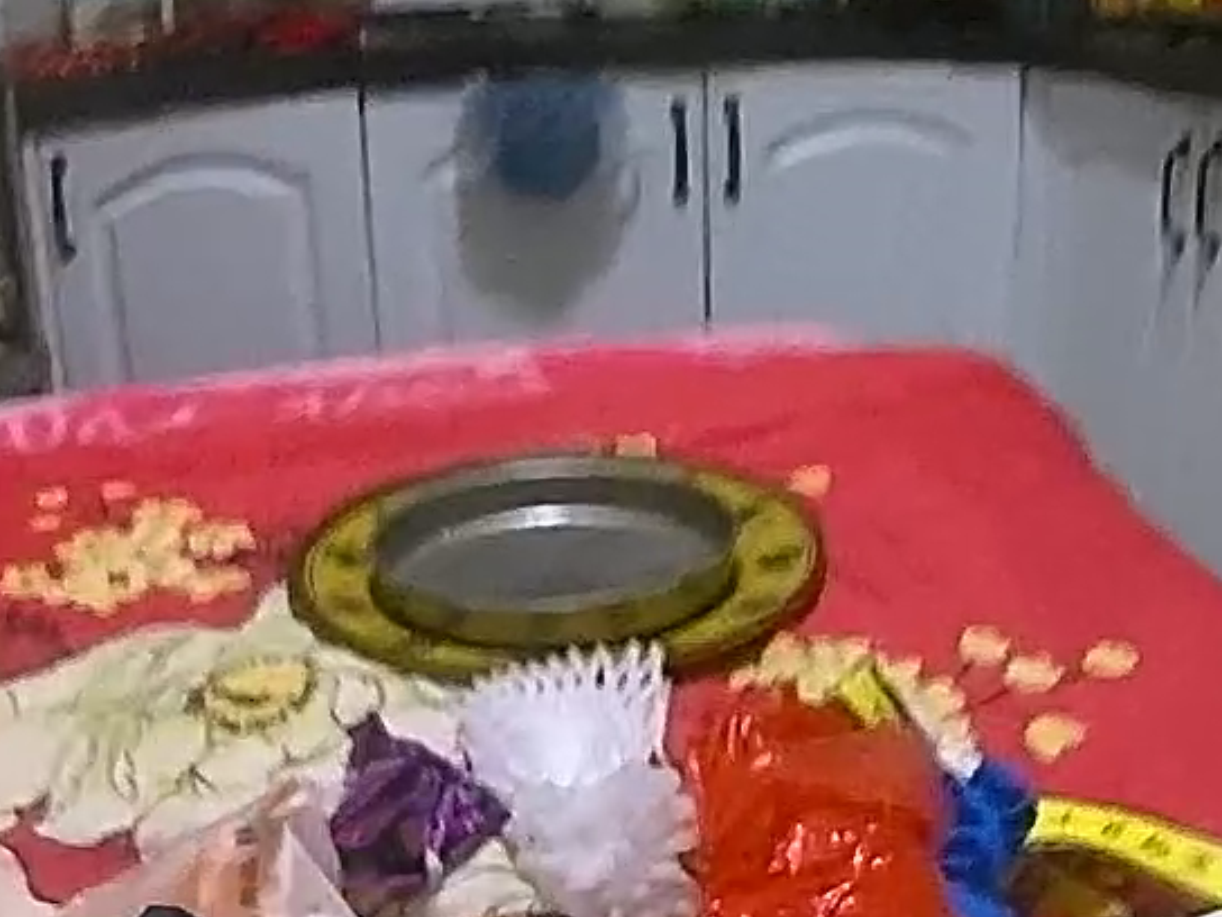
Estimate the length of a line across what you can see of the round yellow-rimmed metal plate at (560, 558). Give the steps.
Physical size: about 19.9 cm
Edge pixels: (288, 577), (824, 553)
Size in the image = sqrt((824 - 288)^2 + (577 - 553)^2) = 537 px
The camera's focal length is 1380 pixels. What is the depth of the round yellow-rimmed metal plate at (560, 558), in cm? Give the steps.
Depth = focal length * physical size / size in the image = 1380 * 19.9 / 537 = 51.1 cm
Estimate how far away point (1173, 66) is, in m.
1.333
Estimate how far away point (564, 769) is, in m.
0.347
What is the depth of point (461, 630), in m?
0.453
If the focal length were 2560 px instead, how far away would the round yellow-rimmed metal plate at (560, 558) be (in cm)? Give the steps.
Depth = focal length * physical size / size in the image = 2560 * 19.9 / 537 = 94.9 cm
